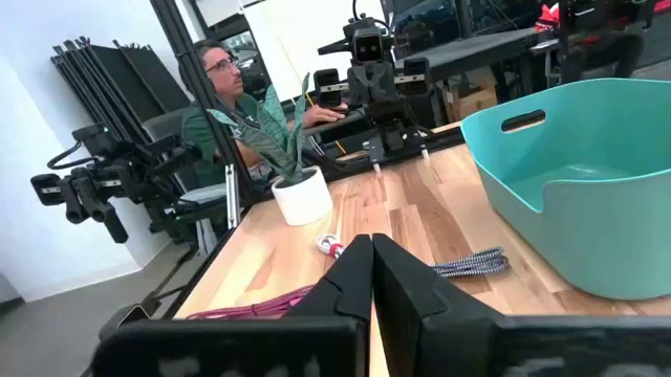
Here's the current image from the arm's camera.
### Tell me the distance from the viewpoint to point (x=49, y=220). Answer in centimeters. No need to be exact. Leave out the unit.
251

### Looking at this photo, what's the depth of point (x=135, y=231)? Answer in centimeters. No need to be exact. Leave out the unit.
273

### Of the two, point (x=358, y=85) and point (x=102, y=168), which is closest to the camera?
point (x=358, y=85)

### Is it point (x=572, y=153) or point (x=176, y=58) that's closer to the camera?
point (x=572, y=153)

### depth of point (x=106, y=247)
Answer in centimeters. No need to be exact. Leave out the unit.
261

